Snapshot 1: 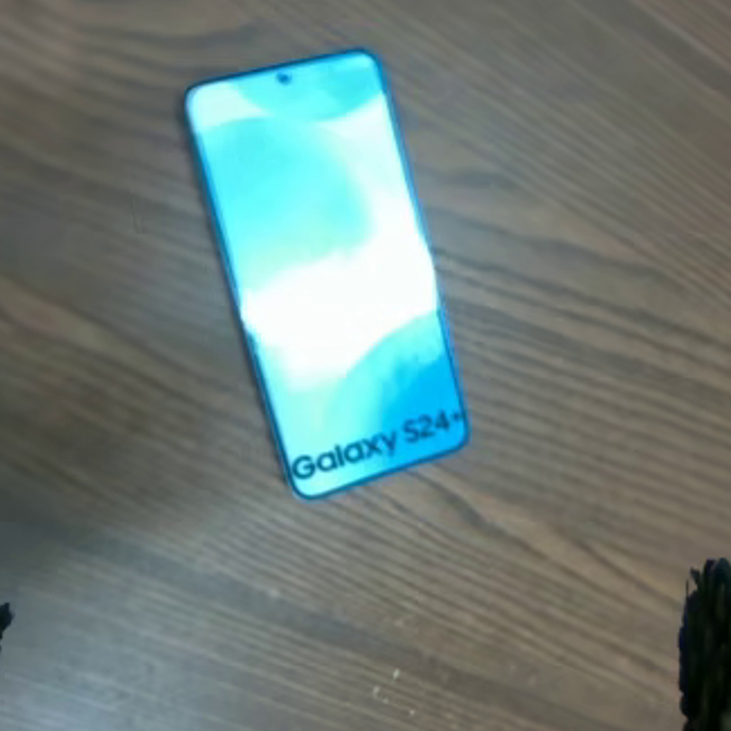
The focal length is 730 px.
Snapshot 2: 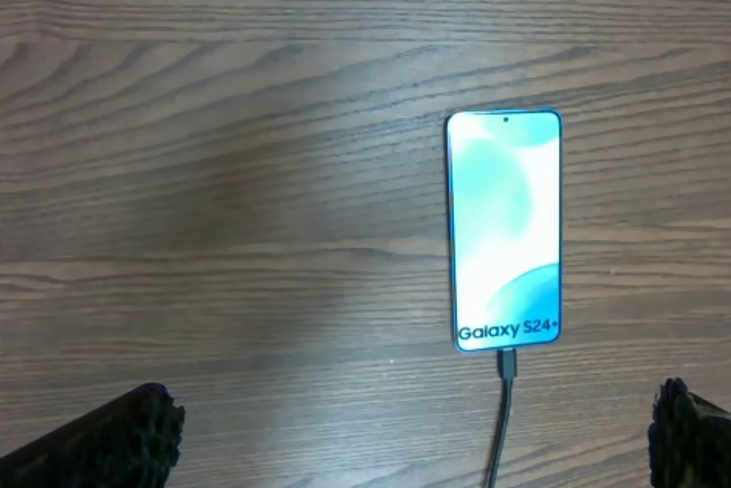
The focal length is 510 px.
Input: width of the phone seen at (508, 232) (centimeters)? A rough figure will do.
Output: 7 centimeters.
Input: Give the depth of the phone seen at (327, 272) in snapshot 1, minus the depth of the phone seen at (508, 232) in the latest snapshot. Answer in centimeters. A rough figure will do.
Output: -6 centimeters.
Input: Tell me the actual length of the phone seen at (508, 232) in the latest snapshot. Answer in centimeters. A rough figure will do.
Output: 16 centimeters.
